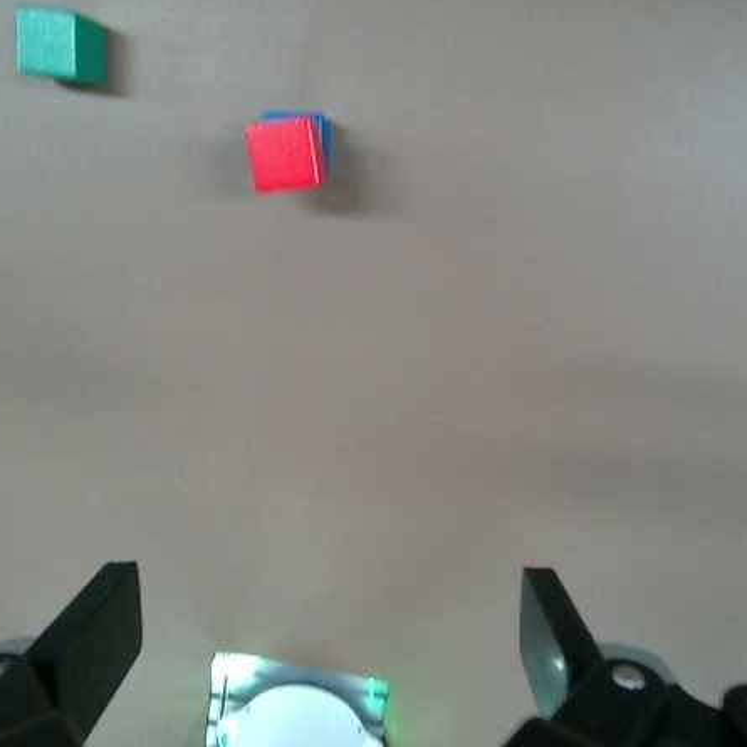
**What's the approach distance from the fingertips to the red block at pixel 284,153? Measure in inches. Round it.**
Around 13 in forward.

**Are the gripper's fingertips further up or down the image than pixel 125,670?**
In the image, the gripper's fingertips appear further up.

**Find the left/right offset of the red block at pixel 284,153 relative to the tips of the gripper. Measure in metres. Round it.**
From here, 0.06 m to the left.

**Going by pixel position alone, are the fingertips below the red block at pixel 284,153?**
Yes.

